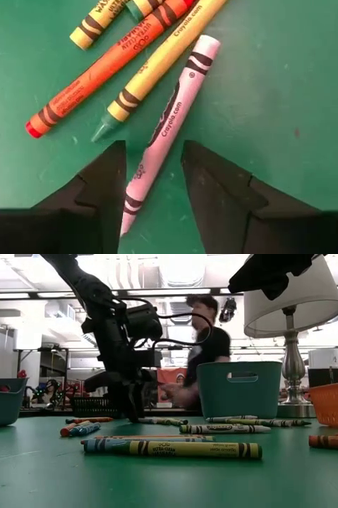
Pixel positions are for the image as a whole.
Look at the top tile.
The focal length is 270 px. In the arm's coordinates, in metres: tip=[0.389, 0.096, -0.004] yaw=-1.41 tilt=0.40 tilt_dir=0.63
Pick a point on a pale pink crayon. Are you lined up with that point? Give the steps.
Pale pink crayon: pixel (165, 128)
Going straight down, the gripper lands at: (157, 153)
Offset right in the picture: about 0.004 m
Offset up in the picture: about 0.011 m
Picture right, in the arm's axes = (cos(yaw), sin(yaw)) = (cos(-1.41), sin(-1.41)) = (0.160, -0.987)
Picture up, in the arm's axes = (-sin(yaw), cos(yaw)) = (0.987, 0.160)
Move = offset right * picture right + offset up * picture up = 0.004 * (0.160, -0.987) + 0.011 * (0.987, 0.160) = (0.011, -0.002) m
Target = tip + move = (0.389, 0.096) + (0.011, -0.002) = (0.400, 0.094) m
Distance to move = sqrt(0.011^2 + (-0.002)^2) = 0.011 m
Lined up (within 0.02 m)? 0.011 < 0.02, so yes
